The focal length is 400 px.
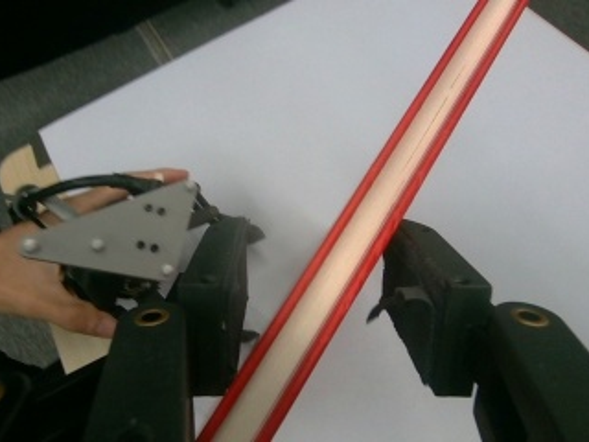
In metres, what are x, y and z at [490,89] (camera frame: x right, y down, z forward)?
(0.188, -0.126, 0.388)

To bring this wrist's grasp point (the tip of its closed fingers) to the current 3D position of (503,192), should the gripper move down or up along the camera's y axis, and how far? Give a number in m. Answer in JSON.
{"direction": "up", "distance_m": 0.031}

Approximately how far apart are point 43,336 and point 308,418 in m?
1.003

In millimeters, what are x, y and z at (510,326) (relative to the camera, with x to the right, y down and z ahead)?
(35, 17, 66)

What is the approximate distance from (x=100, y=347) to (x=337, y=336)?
0.198m

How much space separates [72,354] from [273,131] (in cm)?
26.5

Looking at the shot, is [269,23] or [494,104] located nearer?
[494,104]

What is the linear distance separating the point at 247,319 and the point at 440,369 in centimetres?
25.4

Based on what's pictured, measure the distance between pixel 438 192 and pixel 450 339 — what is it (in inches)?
11.64

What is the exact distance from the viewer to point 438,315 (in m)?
0.074

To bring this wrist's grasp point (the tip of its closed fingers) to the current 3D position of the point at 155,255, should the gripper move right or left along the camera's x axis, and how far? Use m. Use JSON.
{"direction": "left", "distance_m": 0.077}

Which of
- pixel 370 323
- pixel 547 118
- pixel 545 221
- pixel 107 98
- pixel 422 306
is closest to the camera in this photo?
pixel 422 306

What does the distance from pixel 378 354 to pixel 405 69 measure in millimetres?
276

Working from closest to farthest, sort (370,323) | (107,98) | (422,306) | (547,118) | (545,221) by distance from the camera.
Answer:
(422,306), (370,323), (545,221), (547,118), (107,98)

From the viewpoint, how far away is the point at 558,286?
1.024 feet

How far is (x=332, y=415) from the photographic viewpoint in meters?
0.288

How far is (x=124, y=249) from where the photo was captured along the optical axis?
197 millimetres

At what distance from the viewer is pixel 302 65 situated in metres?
0.415

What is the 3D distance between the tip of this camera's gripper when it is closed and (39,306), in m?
0.204

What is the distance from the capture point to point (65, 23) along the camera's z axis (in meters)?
1.152

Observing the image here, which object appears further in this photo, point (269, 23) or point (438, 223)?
point (269, 23)

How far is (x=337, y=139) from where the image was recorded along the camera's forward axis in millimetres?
377

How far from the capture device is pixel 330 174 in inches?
14.28

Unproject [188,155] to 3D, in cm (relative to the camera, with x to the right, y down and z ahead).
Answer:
(-10.3, -6.3, 38.4)

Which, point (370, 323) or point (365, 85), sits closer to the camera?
point (370, 323)

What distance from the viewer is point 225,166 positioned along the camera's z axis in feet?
1.233

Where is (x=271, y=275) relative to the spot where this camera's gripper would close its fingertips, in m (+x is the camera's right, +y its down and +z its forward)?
(-0.024, 0.038, 0.218)
